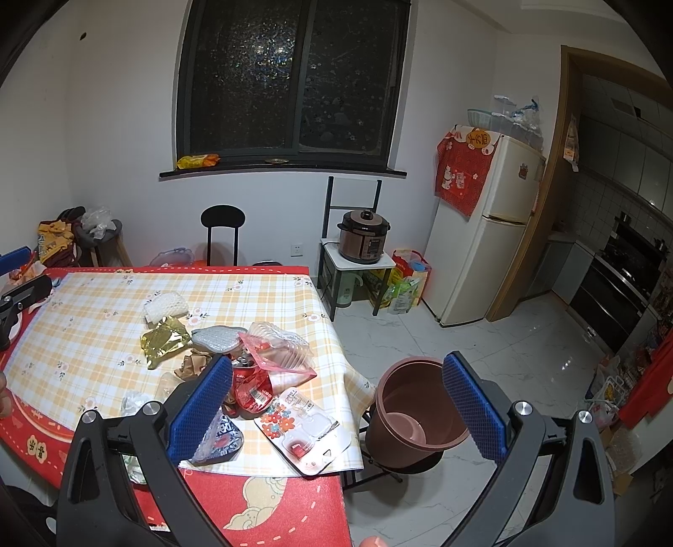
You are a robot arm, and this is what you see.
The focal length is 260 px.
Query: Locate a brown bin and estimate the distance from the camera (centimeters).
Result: (414, 410), 66.4 centimetres
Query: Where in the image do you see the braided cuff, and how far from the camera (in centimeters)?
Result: I can't answer that: there isn't a braided cuff in the photo.
